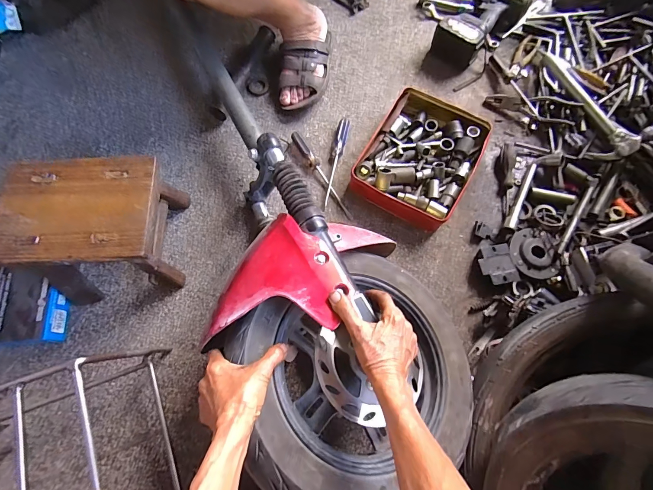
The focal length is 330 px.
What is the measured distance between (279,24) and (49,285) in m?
0.663

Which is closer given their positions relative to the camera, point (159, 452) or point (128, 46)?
point (159, 452)

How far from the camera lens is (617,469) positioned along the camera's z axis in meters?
0.407

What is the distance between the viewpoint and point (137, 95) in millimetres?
782

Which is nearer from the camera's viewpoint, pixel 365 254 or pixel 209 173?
pixel 365 254

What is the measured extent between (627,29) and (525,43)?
0.211 m

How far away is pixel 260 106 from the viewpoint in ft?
2.548

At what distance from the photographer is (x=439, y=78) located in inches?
31.75

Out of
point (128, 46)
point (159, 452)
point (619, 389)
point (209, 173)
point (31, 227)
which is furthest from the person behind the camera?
point (128, 46)

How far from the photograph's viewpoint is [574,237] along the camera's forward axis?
67.2cm

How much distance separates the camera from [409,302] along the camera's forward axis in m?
0.561

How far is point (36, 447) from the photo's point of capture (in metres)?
0.563

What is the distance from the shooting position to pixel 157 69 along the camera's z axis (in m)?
0.804

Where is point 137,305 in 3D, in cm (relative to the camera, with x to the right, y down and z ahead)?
(-36.3, 11.7, 64.4)

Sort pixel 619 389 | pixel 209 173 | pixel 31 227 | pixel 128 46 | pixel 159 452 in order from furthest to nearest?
pixel 128 46 > pixel 209 173 > pixel 159 452 > pixel 31 227 > pixel 619 389

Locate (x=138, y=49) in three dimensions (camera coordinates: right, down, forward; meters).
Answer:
(-0.460, -0.477, 0.819)

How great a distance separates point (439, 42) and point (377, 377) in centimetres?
76.2

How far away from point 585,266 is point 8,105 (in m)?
1.274

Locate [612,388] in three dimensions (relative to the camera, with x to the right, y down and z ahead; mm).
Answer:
(315, 157, 368)

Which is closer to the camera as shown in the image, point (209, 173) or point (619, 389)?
point (619, 389)

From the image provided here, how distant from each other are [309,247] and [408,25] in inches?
28.41

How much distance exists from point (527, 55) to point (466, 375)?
75.9 centimetres

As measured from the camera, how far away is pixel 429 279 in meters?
0.659
